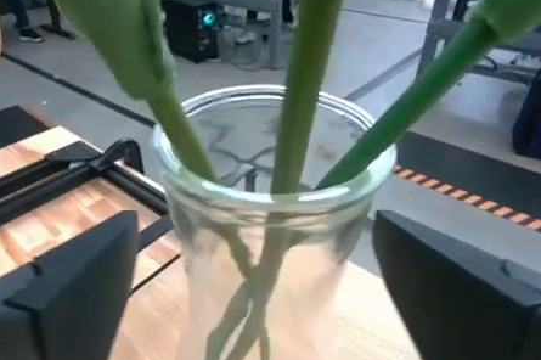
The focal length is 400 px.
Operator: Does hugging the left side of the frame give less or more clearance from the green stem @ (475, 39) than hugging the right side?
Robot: more
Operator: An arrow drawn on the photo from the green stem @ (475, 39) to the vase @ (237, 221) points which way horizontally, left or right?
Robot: left
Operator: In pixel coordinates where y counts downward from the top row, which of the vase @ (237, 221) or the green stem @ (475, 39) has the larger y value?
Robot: the vase
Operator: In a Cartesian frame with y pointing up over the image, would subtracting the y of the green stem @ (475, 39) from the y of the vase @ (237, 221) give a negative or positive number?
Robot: negative
